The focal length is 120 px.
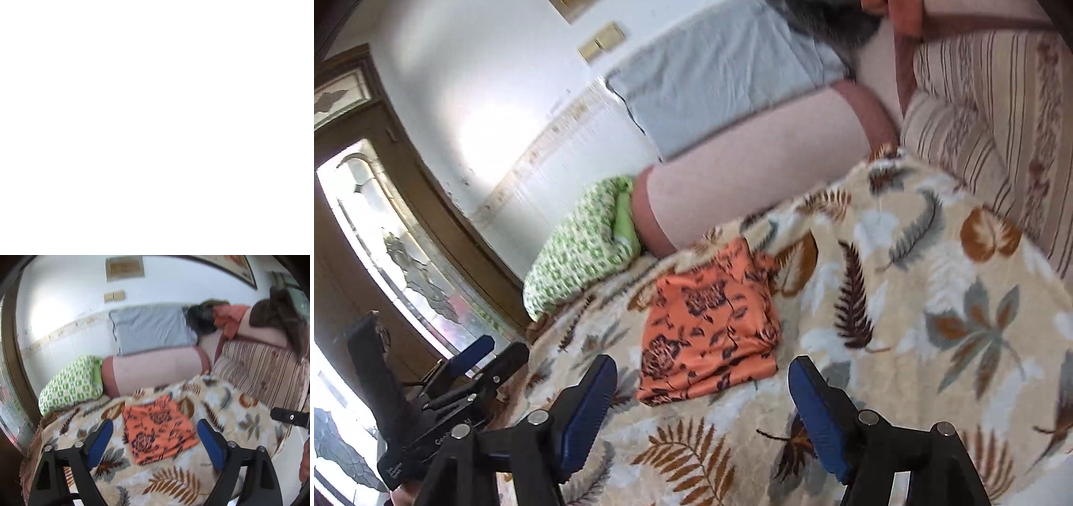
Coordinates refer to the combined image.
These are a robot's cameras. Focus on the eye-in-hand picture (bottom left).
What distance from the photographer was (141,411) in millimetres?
520

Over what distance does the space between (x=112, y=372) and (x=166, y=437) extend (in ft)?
1.783

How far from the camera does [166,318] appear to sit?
0.809 m

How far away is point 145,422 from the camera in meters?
0.443

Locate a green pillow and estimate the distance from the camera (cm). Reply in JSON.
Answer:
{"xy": [71, 384], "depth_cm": 60.0}

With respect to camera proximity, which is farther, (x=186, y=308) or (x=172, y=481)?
(x=186, y=308)

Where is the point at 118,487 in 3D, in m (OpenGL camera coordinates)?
(-0.110, -0.305, -0.257)

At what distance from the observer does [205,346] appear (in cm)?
93.5

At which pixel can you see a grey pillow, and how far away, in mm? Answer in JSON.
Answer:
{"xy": [150, 328], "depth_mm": 803}

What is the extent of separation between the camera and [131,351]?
2.697 feet

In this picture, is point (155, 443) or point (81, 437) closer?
point (155, 443)

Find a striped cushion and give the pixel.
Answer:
(267, 374)

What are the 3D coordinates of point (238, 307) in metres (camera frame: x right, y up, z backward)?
(0.632, 0.610, -0.572)

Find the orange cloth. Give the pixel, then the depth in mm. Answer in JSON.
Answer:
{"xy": [156, 428], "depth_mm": 417}

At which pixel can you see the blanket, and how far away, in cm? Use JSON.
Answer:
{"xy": [223, 409], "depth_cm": 50.7}

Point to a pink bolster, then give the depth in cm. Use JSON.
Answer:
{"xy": [155, 372], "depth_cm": 78.2}

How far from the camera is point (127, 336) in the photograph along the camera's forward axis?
2.578 ft

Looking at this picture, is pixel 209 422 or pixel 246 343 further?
pixel 246 343

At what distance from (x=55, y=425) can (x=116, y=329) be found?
0.758 m

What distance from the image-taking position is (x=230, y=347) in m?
0.758

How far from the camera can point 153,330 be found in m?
0.811

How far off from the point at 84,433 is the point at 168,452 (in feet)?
1.288

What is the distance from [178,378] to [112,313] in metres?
0.700
